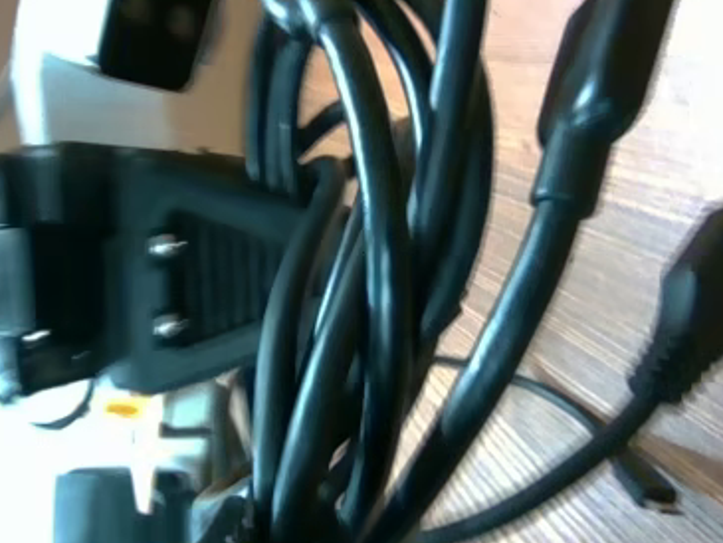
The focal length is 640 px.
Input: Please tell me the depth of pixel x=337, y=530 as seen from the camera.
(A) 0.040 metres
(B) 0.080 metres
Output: B
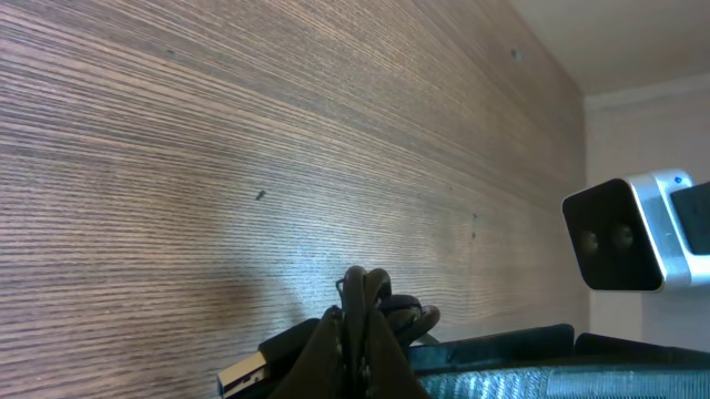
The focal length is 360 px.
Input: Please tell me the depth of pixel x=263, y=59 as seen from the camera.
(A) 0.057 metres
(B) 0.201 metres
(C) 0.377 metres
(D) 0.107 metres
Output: B
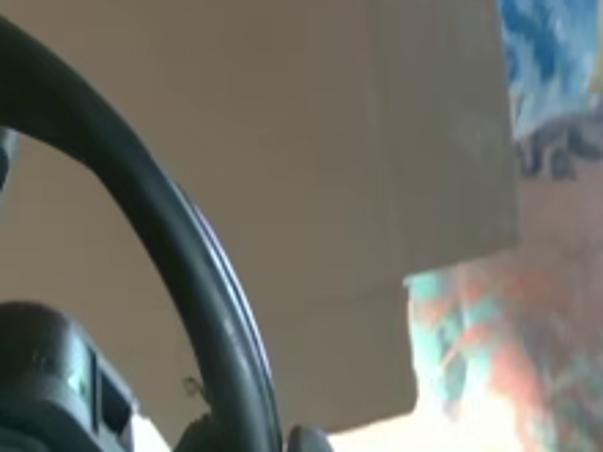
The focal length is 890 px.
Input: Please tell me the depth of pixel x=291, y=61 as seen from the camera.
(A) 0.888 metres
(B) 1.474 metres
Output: A
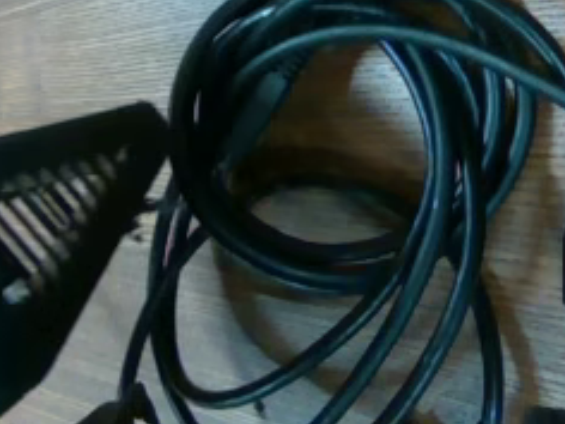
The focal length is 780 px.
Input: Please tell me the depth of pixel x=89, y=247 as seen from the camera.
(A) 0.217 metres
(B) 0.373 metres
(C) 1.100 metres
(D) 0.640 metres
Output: A
